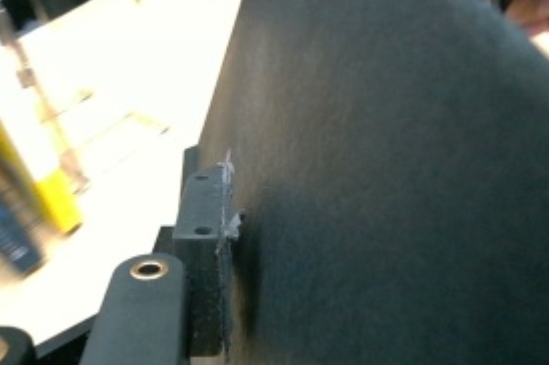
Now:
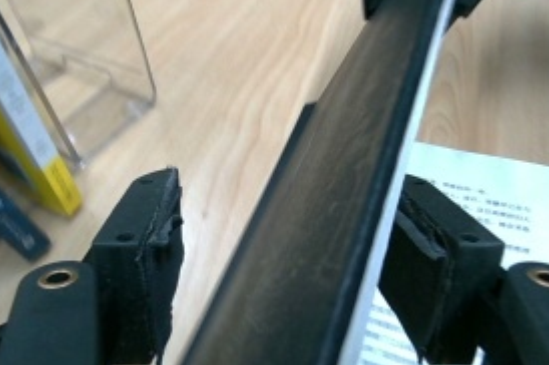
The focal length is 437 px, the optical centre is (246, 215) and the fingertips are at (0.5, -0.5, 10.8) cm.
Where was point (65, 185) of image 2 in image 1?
[64, 200]
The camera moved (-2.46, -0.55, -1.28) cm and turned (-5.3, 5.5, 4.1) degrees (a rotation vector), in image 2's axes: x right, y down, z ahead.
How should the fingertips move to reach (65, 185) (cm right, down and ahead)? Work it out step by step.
Match in image 1: (64, 200)
Lens distortion: small
Corrected for the turn = (64, 200) rotated by (5.3, -5.5, -4.1) degrees = (9, 173)
Shift in x = 9 − 65 = -56 px
Pixels from centre = 9 − 246 = -237 px
Depth = (focal length × move right − pixels from centre × move ahead) ÷ shift = (437 × (-2.46) − (-237) × (-1.28)) ÷ (-56) = (-1075.02 − 303.36) ÷ (-56) = -1378.38 ÷ (-56) = 24.6 cm
Right of the camera = (x − centre x) × depth ÷ focal length = (65 − 246) × 24.6 ÷ 437 = -10.2 cm
Down from the camera = (y − centre y) × depth ÷ focal length = (185 − 215) × 24.6 ÷ 437 = -1.7 cm
Offset = (right, down, depth) − fingertips = (-10.2, -1.7, 24.6) − (0.5, -0.5, 10.8) = (-10.7, -1.2, 13.8) cm
Between the fingers? no
